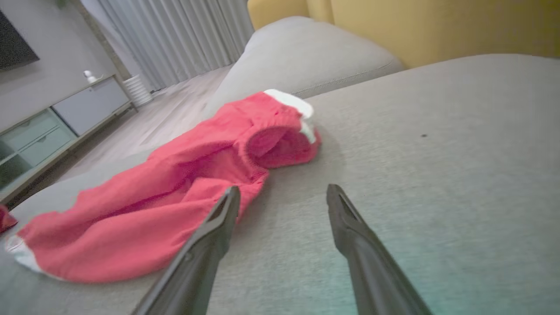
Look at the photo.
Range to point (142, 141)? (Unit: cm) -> 174.1 cm
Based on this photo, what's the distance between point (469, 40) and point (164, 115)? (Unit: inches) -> 93.2 in
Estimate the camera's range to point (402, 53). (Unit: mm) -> 545 mm
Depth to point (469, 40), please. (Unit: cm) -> 40.3 cm
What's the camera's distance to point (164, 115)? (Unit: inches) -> 85.2 in
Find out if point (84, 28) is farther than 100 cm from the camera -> yep
